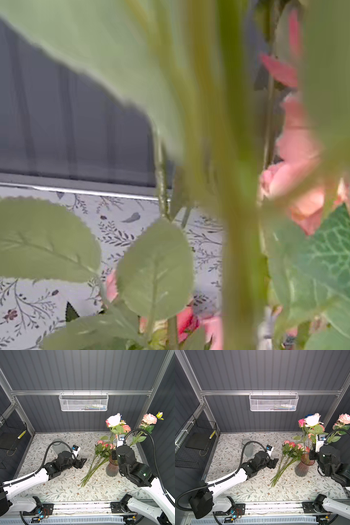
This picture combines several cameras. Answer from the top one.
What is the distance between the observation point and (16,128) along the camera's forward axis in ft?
2.32

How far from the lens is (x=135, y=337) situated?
0.49 m

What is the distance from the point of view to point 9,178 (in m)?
0.72

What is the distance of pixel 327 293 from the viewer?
0.13 meters

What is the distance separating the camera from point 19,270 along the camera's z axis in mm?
193

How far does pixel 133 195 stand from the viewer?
70.5 cm

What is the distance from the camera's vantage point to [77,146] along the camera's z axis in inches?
28.14

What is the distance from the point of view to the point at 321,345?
0.15m

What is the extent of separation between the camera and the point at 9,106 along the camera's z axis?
683 millimetres
